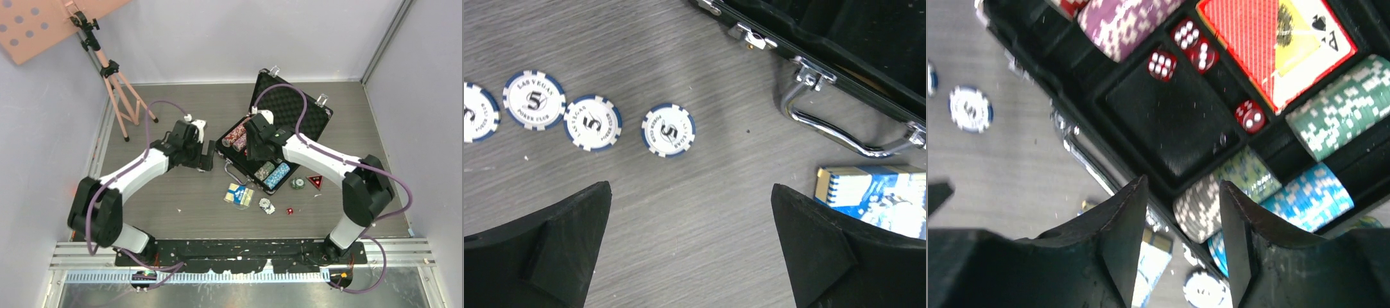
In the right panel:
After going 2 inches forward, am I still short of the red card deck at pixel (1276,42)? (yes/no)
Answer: Yes
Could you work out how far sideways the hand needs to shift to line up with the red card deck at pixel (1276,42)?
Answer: Right 6 centimeters
